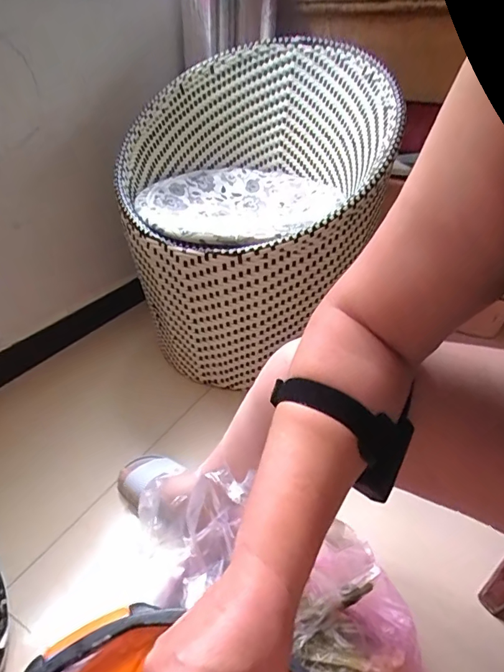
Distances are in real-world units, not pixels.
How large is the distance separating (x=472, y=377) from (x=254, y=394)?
8.96 inches

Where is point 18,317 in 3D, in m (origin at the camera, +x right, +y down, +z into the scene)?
(-0.684, -0.054, 1.280)

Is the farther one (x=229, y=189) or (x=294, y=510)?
(x=229, y=189)

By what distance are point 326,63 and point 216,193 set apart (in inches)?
15.45

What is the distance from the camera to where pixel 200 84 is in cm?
109.0

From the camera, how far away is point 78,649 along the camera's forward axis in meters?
0.34

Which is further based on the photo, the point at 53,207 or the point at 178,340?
the point at 53,207

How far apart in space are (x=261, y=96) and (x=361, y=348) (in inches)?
38.92

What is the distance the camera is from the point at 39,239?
119.5 cm

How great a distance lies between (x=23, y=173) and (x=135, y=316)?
1.646 feet

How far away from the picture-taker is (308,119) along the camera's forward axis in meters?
1.06

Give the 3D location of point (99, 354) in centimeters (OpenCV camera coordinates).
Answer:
(-41.3, 5.1, 118.1)

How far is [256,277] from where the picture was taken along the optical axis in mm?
819

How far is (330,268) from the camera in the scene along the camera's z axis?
2.824 feet

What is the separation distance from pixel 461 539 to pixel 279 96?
3.404 feet

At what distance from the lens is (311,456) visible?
297mm

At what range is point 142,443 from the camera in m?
1.12

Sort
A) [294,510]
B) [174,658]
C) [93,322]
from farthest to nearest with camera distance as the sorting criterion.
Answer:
1. [93,322]
2. [294,510]
3. [174,658]

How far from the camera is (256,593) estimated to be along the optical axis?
25.4 cm

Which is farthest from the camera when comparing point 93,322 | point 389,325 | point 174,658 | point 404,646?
point 93,322

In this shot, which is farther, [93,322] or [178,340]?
[93,322]

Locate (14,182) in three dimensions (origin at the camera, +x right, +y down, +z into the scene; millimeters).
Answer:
(-520, -336, 955)

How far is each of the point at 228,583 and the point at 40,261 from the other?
3.998 feet
